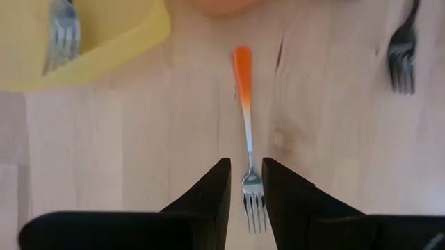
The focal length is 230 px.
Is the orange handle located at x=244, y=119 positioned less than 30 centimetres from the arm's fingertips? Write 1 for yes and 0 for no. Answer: 1
